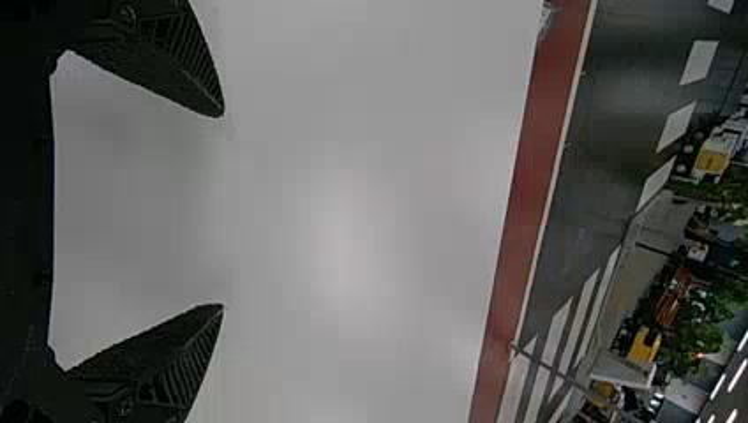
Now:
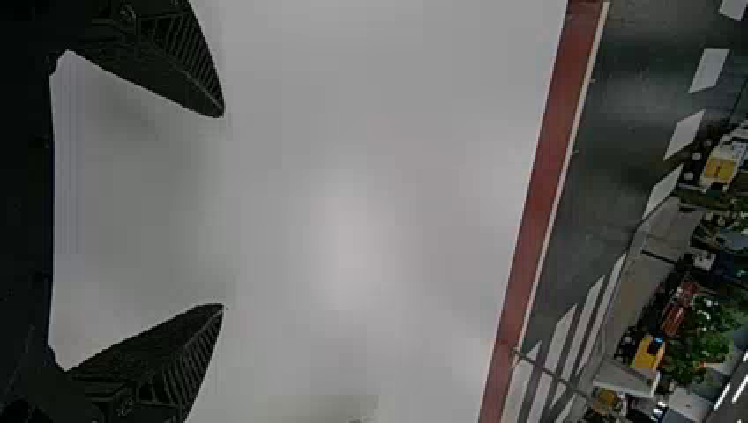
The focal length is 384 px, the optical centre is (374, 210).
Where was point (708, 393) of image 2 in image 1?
[703, 384]
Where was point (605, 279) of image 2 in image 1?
[601, 272]
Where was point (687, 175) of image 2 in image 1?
[679, 167]
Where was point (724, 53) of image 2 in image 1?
[713, 46]
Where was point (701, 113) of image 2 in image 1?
[691, 106]
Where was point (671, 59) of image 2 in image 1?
[661, 51]
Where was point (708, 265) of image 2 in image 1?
[701, 256]
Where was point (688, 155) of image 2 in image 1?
[680, 148]
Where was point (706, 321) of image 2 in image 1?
[701, 312]
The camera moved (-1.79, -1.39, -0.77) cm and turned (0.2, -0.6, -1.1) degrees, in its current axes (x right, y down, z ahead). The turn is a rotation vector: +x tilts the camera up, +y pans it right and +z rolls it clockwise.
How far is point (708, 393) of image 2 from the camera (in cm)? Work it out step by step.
Same point in image 1: (703, 384)
Lens distortion: small
Without the rotation = (703, 384) rotated by (-0.2, 0.6, 1.1) degrees = (707, 394)
Shift in x = 707 - 708 = -1 px, too small to triangulate
Depth by eye ≈ 811.7 cm
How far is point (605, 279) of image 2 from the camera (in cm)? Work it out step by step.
Same point in image 1: (601, 272)
Lens distortion: small
Without the rotation = (601, 272) rotated by (-0.2, 0.6, 1.1) degrees = (605, 278)
Shift in y = 278 - 279 = -1 px, too small to triangulate
Depth by eye ≈ 510.8 cm
